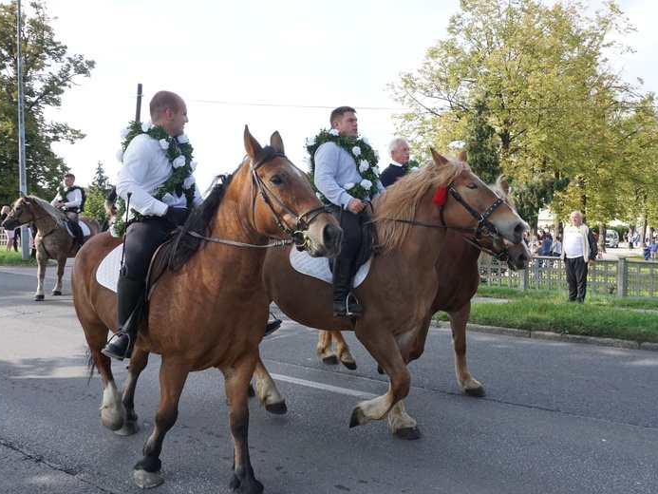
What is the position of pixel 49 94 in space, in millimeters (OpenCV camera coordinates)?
(-16455, -8983, 30892)

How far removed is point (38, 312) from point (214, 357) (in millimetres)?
8532

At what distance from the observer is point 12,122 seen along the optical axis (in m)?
29.1

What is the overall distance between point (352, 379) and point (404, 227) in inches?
89.8

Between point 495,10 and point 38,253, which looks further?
point 495,10

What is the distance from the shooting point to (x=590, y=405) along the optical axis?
5.16 meters

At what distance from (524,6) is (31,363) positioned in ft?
90.7

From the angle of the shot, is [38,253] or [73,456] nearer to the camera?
[73,456]

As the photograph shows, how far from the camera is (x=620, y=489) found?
136 inches

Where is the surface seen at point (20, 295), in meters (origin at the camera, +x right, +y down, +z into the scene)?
(-7.34, 1.16, 12.47)

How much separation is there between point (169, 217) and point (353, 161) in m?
2.04

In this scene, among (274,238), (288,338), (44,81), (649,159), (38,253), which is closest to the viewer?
(274,238)

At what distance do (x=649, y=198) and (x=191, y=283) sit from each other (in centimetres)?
2872

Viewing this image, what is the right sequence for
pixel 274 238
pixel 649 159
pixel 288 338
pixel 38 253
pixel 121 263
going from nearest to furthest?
pixel 274 238 < pixel 121 263 < pixel 288 338 < pixel 38 253 < pixel 649 159

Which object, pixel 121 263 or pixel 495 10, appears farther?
pixel 495 10

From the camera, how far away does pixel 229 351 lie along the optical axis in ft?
11.2

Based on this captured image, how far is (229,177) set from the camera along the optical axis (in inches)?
141

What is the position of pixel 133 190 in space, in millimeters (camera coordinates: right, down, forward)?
(-1358, -392, 3641)

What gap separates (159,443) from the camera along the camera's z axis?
352 centimetres

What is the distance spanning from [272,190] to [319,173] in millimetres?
1915

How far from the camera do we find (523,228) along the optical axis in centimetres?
435

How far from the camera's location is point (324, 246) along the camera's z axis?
110 inches

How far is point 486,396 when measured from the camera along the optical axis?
17.8 feet
